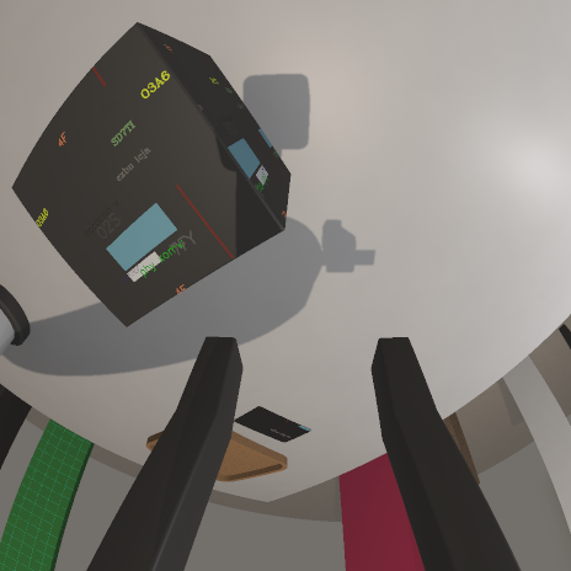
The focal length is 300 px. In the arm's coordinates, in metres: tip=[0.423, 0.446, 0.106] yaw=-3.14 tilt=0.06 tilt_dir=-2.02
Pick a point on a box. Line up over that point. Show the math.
Box: at (153, 175)
Spot straight below the gripper: (302, 215)
Gap right in the picture ≈ -0.052 m
Gap up in the picture ≈ 0.051 m
Picture right, in the arm's axes = (cos(yaw), sin(yaw)) = (cos(-3.14), sin(-3.14)) = (-1.000, -0.002)
Picture up, in the arm's axes = (-sin(yaw), cos(yaw)) = (0.002, -1.000)
Move = gap right × picture right + gap up × picture up = -0.052 × (-1.000, -0.002) + 0.051 × (0.002, -1.000) = (0.052, -0.051) m
Goal = tip + move = (0.423, 0.446) + (0.052, -0.051) = (0.475, 0.395) m
Length of the move = √(0.052² + (-0.051)²) = 0.073 m
Lined up to begin with (within 0.02 m)? 0.073 ≥ 0.02, so no
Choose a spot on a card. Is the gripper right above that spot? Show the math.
Card: at (271, 425)
Spot straight below the gripper: (302, 215)
Gap right in the picture ≈ -0.039 m
Gap up in the picture ≈ -0.267 m
Picture right, in the arm's axes = (cos(yaw), sin(yaw)) = (cos(-3.14), sin(-3.14)) = (-1.000, -0.002)
Picture up, in the arm's axes = (-sin(yaw), cos(yaw)) = (0.002, -1.000)
Move = gap right × picture right + gap up × picture up = -0.039 × (-1.000, -0.002) + (-0.267) × (0.002, -1.000) = (0.038, 0.267) m
Goal = tip + move = (0.423, 0.446) + (0.038, 0.267) = (0.461, 0.713) m
Length of the move = √(0.038² + 0.267²) = 0.270 m
Lined up (within 0.02 m)? 0.270 ≥ 0.02, so no
